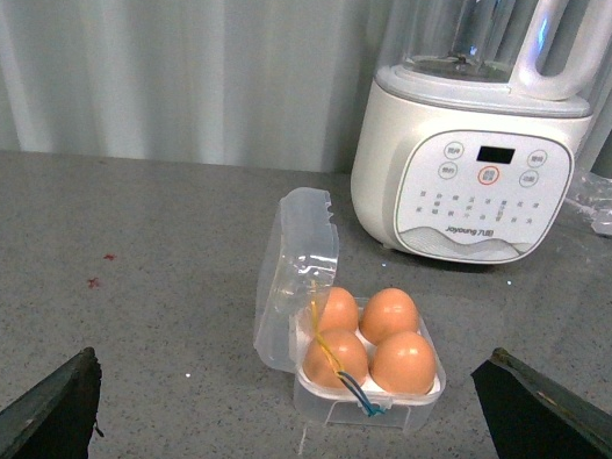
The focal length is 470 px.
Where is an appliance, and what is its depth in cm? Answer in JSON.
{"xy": [483, 95], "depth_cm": 42.2}
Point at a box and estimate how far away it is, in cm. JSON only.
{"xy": [300, 262], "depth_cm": 25.0}
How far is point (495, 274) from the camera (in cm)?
49.5
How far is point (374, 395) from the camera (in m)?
0.288
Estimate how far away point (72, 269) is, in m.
0.459
